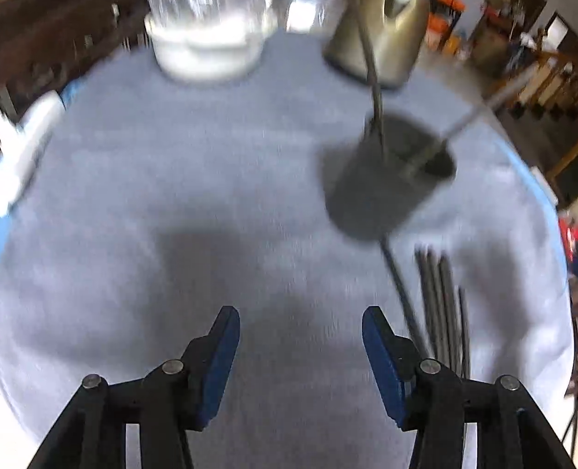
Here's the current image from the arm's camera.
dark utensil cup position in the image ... (385, 180)
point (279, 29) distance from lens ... 49.3 centimetres
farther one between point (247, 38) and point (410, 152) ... point (247, 38)
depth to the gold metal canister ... 33.5 centimetres
